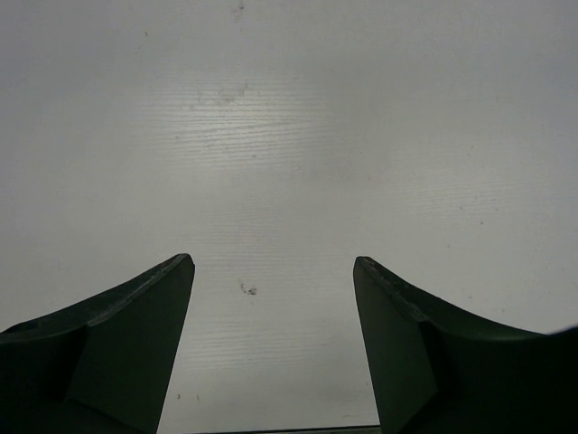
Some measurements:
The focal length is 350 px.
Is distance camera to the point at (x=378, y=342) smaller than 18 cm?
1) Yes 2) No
1
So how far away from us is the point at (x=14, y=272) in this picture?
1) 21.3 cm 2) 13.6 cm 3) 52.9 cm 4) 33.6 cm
4
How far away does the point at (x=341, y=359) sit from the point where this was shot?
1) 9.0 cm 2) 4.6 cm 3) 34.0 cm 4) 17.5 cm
3
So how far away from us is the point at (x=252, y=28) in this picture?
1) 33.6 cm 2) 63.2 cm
1
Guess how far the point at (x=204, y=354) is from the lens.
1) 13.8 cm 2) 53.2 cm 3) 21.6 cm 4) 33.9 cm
4
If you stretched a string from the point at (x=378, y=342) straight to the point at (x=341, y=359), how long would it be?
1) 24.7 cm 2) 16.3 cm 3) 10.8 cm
1
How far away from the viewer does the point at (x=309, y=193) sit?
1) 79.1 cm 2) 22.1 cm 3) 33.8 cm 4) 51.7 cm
3
